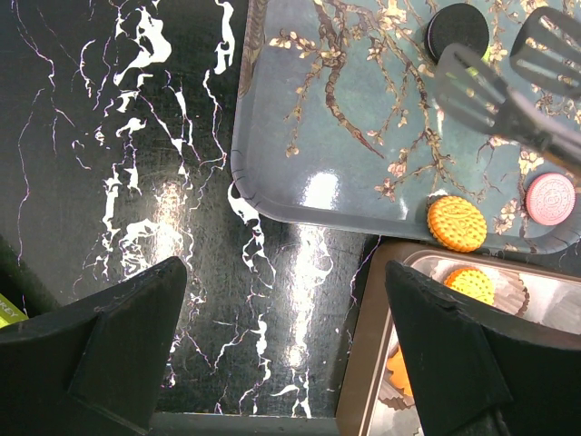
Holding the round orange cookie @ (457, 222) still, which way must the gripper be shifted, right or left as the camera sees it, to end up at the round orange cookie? right
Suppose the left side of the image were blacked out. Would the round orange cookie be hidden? no
